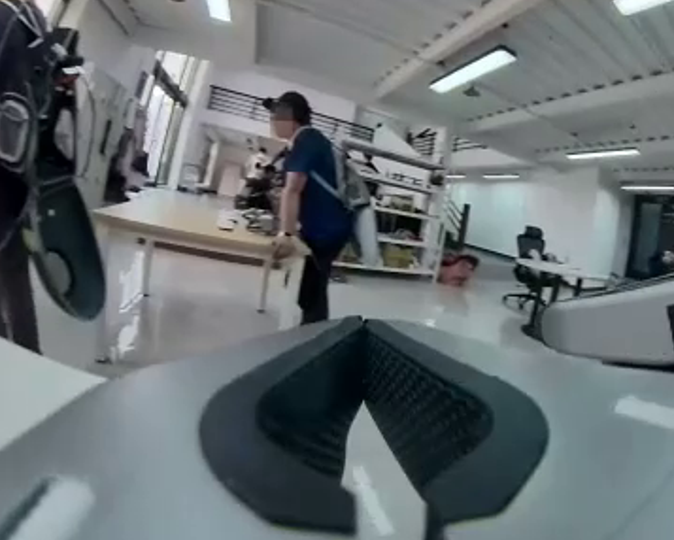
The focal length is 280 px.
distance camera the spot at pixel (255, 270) Its depth is about 11.3 ft.
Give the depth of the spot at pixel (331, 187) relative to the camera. I'd say 4.7 ft.
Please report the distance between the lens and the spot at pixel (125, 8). Around 7.2 ft.
